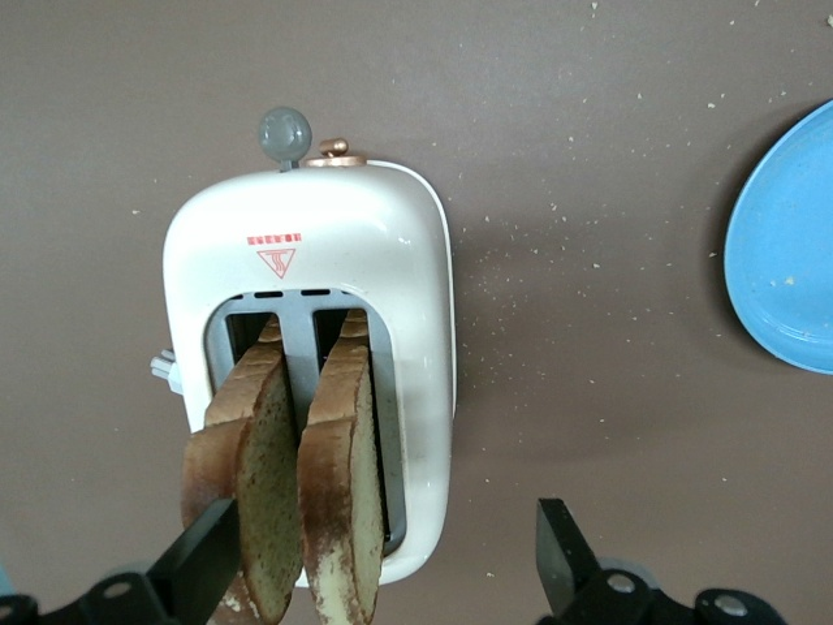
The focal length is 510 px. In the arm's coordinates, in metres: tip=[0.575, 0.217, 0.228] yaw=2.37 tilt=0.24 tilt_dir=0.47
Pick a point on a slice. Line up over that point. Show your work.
Slice: at (340, 500)
Where the gripper would land: (411, 400)
Offset right in the picture ≈ -0.018 m
Offset up in the picture ≈ -0.003 m
Picture right, in the arm's axes = (cos(yaw), sin(yaw)) = (cos(2.37), sin(2.37)) = (-0.717, 0.697)
Picture up, in the arm's axes = (-sin(yaw), cos(yaw)) = (-0.697, -0.717)
Move = offset right × picture right + offset up × picture up = -0.018 × (-0.717, 0.697) + (-0.003) × (-0.697, -0.717) = (0.015, -0.010) m
Target = tip + move = (0.575, 0.217) + (0.015, -0.010) = (0.590, 0.207) m
Length of the move = √(0.015² + (-0.010)²) = 0.018 m
Already lined up (within 0.02 m)? 0.018 < 0.02, so yes
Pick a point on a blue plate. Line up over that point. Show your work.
Blue plate: at (778, 237)
Where the gripper would land: (411, 400)
Offset right in the picture ≈ 0.245 m
Offset up in the picture ≈ 0.049 m
Picture right, in the arm's axes = (cos(yaw), sin(yaw)) = (cos(2.37), sin(2.37)) = (-0.717, 0.697)
Picture up, in the arm's axes = (-sin(yaw), cos(yaw)) = (-0.697, -0.717)
Move = offset right × picture right + offset up × picture up = 0.245 × (-0.717, 0.697) + 0.049 × (-0.697, -0.717) = (-0.210, 0.136) m
Target = tip + move = (0.575, 0.217) + (-0.210, 0.136) = (0.365, 0.353) m
Length of the move = √((-0.210)² + 0.136²) = 0.250 m
Already lined up (within 0.02 m)? 0.250 ≥ 0.02, so no
